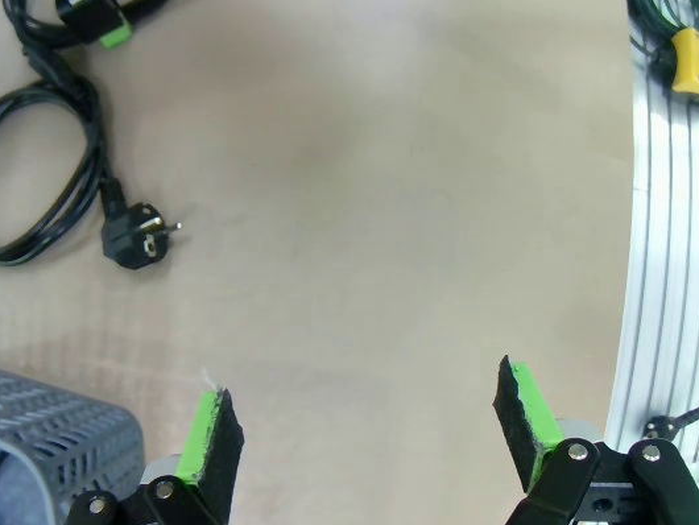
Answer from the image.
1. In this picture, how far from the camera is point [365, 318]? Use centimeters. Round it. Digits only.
29
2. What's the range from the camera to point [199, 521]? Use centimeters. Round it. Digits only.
8
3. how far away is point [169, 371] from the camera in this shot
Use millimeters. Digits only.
288
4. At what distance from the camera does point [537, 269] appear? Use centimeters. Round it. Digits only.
29
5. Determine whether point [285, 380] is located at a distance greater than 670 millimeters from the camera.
no
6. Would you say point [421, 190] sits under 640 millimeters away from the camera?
yes
